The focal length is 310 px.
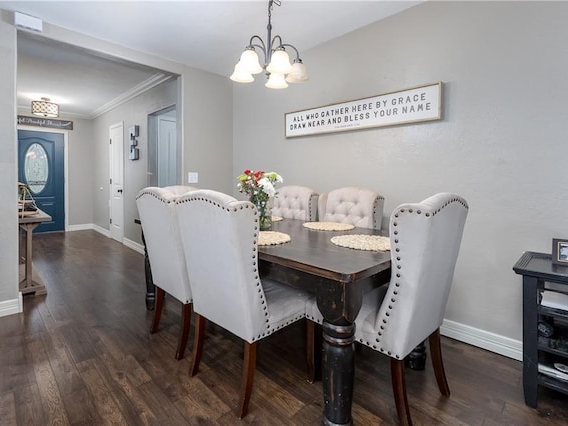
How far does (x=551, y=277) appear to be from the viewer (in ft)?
4.88

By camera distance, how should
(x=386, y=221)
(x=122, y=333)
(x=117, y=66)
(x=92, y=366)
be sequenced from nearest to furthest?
(x=92, y=366) → (x=122, y=333) → (x=386, y=221) → (x=117, y=66)

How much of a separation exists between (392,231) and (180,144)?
3.09m

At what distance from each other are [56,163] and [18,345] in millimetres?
5387

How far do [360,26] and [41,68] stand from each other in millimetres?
3843

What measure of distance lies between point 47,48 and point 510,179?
438cm

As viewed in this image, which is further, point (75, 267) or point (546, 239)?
point (75, 267)

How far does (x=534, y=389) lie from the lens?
5.12 ft

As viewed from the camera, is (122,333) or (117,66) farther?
(117,66)

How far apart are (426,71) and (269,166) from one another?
6.15 ft

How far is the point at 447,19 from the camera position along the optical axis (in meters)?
2.25

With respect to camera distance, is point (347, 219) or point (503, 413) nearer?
point (503, 413)

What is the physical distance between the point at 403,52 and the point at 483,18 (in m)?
0.54

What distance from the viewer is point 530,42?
6.32 feet

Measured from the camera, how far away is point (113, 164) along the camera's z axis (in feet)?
18.2

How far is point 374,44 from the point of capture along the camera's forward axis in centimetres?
265

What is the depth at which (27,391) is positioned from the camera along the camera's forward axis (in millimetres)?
1545

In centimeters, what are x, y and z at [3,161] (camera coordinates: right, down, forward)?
(-228, -42, 242)

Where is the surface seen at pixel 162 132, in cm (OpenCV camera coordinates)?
(-186, -123, 465)

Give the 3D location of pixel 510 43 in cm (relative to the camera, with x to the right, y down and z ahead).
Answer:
(142, -107, 200)

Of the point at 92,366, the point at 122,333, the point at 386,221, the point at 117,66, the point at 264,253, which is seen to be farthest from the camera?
the point at 117,66

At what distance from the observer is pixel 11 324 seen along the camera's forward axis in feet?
7.48

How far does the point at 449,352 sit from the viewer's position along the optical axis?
2.09 meters
